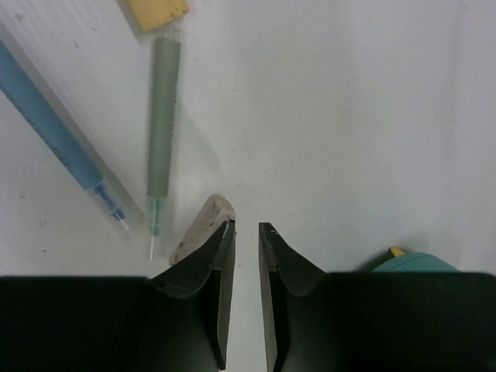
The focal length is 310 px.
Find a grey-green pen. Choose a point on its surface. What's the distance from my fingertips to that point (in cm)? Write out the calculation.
Where the fingertips would meet: pixel (245, 227), depth ≈ 14.9 cm
Grey-green pen: pixel (166, 46), depth ≈ 13.7 cm
Ahead = object depth - fingertip depth = 13.7 - 14.9 = -1.2 cm
Right of the fingertips ≈ -3.6 cm
Down from the fingertips ≈ -8.3 cm
Distance = sqrt(ahead^2 + right^2 + down^2) = sqrt((-1.2)^2 + (-3.6)^2 + (-8.3)^2) = 9.1 cm
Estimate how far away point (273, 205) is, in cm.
20.6
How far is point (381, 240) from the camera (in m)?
0.28
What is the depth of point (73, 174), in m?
0.14
